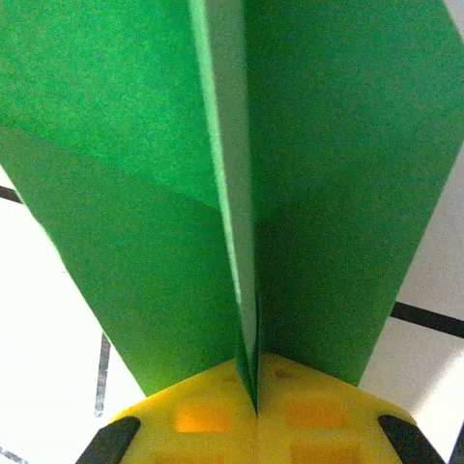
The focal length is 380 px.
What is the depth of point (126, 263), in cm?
6.7
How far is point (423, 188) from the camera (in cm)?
7.0
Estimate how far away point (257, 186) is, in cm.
6.7
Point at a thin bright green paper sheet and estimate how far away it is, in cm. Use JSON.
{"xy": [287, 186], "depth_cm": 6.7}
